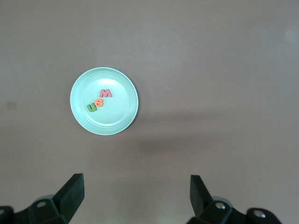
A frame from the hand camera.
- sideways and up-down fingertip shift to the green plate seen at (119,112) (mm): left: 80 / up: 15
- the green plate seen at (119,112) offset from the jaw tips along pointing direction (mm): 388
